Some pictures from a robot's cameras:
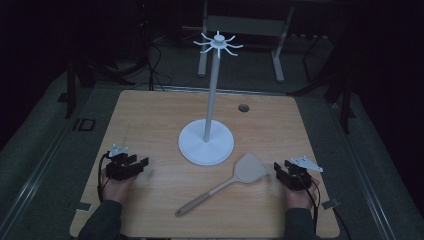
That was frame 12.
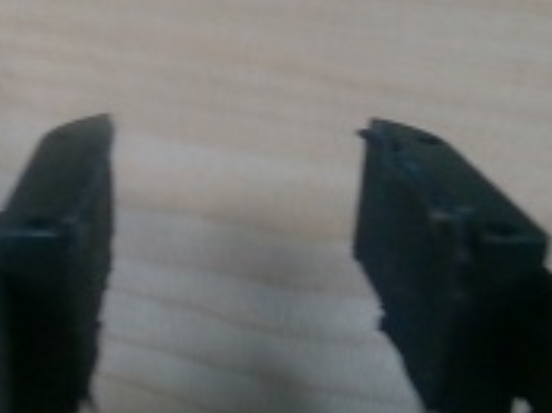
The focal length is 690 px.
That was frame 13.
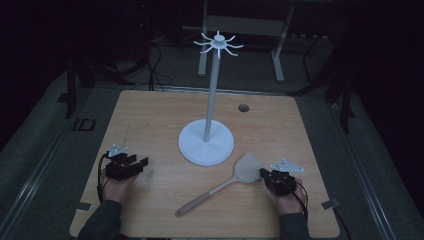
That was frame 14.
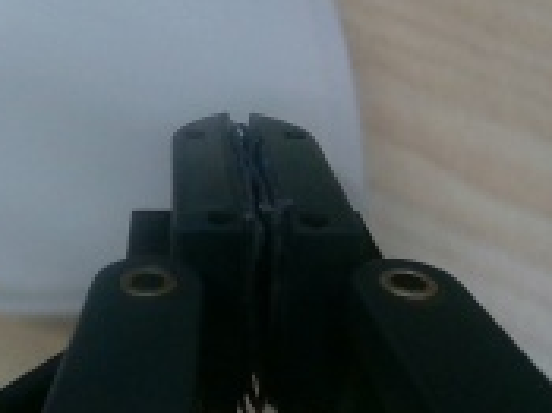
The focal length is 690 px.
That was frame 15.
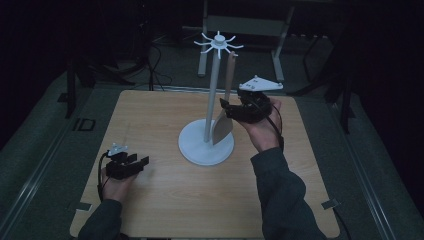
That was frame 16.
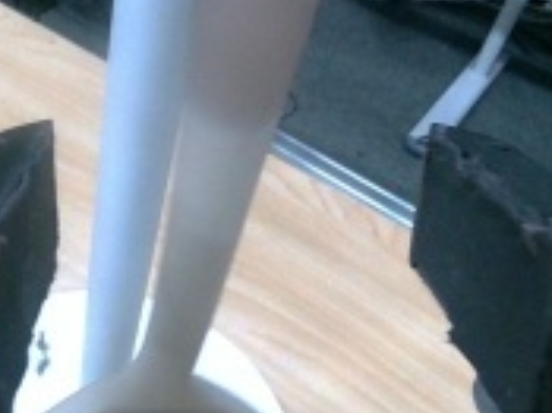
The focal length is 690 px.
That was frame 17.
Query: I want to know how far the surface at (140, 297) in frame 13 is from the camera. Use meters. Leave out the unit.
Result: 0.136
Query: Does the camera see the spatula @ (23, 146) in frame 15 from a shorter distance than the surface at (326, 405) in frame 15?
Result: No.
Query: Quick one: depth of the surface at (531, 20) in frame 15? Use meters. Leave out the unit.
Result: 0.185
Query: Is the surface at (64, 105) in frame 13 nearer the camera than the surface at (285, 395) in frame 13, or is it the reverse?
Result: surface at (285, 395) in frame 13
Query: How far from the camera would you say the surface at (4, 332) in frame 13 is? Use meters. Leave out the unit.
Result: 0.064
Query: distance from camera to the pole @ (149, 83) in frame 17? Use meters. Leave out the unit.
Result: 0.151
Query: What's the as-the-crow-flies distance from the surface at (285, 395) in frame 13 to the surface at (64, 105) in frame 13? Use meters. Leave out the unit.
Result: 0.083
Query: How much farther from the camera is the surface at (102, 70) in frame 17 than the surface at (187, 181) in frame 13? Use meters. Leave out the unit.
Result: 0.409
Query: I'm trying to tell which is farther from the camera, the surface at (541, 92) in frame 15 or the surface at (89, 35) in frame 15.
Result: surface at (541, 92) in frame 15
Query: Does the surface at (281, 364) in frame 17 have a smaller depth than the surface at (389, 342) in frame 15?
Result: No.
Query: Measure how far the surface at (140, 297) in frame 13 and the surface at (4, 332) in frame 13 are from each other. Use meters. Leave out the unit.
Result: 0.072
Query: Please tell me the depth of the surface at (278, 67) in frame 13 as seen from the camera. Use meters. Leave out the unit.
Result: 0.172
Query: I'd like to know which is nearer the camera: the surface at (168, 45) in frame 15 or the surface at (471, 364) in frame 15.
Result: surface at (471, 364) in frame 15
